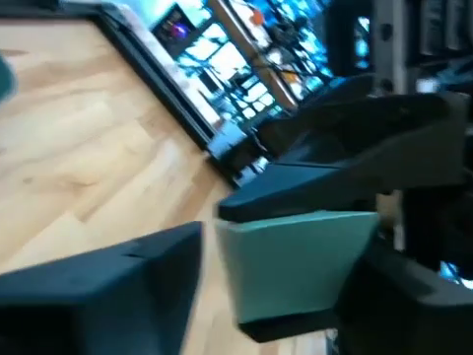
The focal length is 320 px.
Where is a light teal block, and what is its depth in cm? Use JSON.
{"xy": [290, 255], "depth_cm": 8.2}
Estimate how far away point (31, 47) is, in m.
0.41
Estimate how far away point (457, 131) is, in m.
0.10
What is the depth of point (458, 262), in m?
0.13
